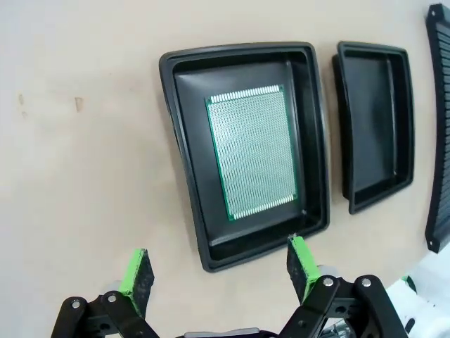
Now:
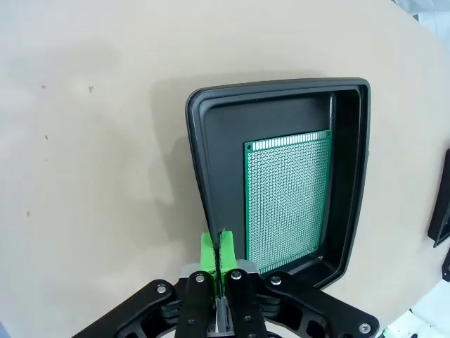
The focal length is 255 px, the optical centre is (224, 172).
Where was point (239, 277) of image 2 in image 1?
on the gripper
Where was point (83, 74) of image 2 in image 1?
out of view
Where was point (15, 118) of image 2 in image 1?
out of view
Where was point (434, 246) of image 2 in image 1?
[349, 211]
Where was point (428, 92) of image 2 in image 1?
out of view
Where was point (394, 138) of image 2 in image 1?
[127, 67]
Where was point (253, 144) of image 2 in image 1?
moved
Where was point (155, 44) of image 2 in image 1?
out of view
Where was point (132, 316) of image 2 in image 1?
on the gripper
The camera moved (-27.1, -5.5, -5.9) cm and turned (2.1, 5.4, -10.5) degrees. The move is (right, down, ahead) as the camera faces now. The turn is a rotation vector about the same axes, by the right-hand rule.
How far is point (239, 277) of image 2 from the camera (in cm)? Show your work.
Match in image 1: it moves with the camera, so can't triangulate
Depth by eye ≈ 9.9 cm
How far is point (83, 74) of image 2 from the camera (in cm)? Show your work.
Match in image 1: out of view, so can't triangulate
Depth by eye ≈ 12.7 cm
